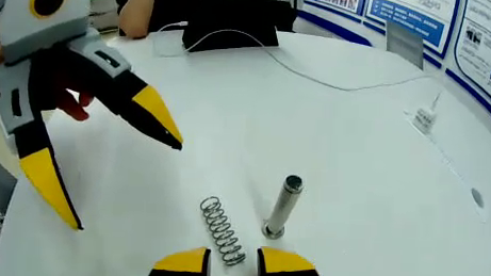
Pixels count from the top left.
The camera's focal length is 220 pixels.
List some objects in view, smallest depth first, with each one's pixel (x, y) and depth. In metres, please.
- metal pin: [292, 188], 0.118 m
- metal spring: [218, 224], 0.156 m
- gray mesh chair: [407, 44], 1.044 m

